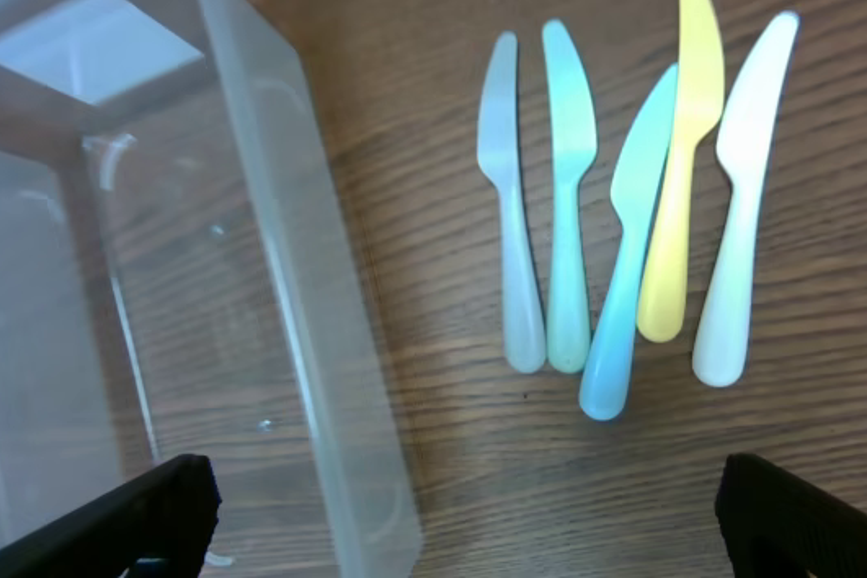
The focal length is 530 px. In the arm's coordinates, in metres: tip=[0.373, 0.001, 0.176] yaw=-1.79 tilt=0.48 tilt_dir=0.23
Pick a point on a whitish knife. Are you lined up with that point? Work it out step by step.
Whitish knife: at (495, 131)
Spot straight below the gripper: (539, 350)
Error right in the image ≈ -0.023 m
Error up in the image ≈ 0.114 m
Image right, in the arm's axes = (cos(yaw), sin(yaw)) = (cos(-1.79), sin(-1.79)) = (-0.217, -0.976)
Image up, in the arm's axes = (-sin(yaw), cos(yaw)) = (0.976, -0.217)
Move = error right × image right + error up × image up = -0.023 × (-0.217, -0.976) + 0.114 × (0.976, -0.217) = (0.116, -0.002) m
Goal = tip + move = (0.373, 0.001) + (0.116, -0.002) = (0.489, -0.001) m
Length of the move = √(0.116² + (-0.002)²) = 0.116 m
Lined up (within 0.02 m)? 0.116 ≥ 0.02, so no
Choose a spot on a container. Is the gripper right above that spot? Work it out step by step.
Container: at (159, 332)
Spot straight below the gripper: (539, 350)
Error right in the image ≈ -0.235 m
Error up in the image ≈ 0.003 m
Image right, in the arm's axes = (cos(yaw), sin(yaw)) = (cos(-1.79), sin(-1.79)) = (-0.217, -0.976)
Image up, in the arm's axes = (-sin(yaw), cos(yaw)) = (0.976, -0.217)
Move = error right × image right + error up × image up = -0.235 × (-0.217, -0.976) + 0.003 × (0.976, -0.217) = (0.054, 0.229) m
Goal = tip + move = (0.373, 0.001) + (0.054, 0.229) = (0.427, 0.230) m
Length of the move = √(0.054² + 0.229²) = 0.235 m
Lined up (within 0.02 m)? 0.235 ≥ 0.02, so no
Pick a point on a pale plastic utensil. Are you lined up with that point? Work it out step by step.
Pale plastic utensil: at (750, 115)
Spot straight below the gripper: (539, 350)
Error right in the image ≈ 0.098 m
Error up in the image ≈ 0.114 m
Image right, in the arm's axes = (cos(yaw), sin(yaw)) = (cos(-1.79), sin(-1.79)) = (-0.217, -0.976)
Image up, in the arm's axes = (-sin(yaw), cos(yaw)) = (0.976, -0.217)
Move = error right × image right + error up × image up = 0.098 × (-0.217, -0.976) + 0.114 × (0.976, -0.217) = (0.090, -0.120) m
Goal = tip + move = (0.373, 0.001) + (0.090, -0.120) = (0.463, -0.119) m
Length of the move = √(0.090² + (-0.120)²) = 0.150 m
Lined up (within 0.02 m)? 0.150 ≥ 0.02, so no
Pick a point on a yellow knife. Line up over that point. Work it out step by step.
Yellow knife: at (699, 90)
Spot straight below the gripper: (539, 350)
Error right in the image ≈ 0.075 m
Error up in the image ≈ 0.127 m
Image right, in the arm's axes = (cos(yaw), sin(yaw)) = (cos(-1.79), sin(-1.79)) = (-0.217, -0.976)
Image up, in the arm's axes = (-sin(yaw), cos(yaw)) = (0.976, -0.217)
Move = error right × image right + error up × image up = 0.075 × (-0.217, -0.976) + 0.127 × (0.976, -0.217) = (0.108, -0.101) m
Goal = tip + move = (0.373, 0.001) + (0.108, -0.101) = (0.481, -0.100) m
Length of the move = √(0.108² + (-0.101)²) = 0.148 m
Lined up before moving (within 0.02 m)? 0.148 ≥ 0.02, so no
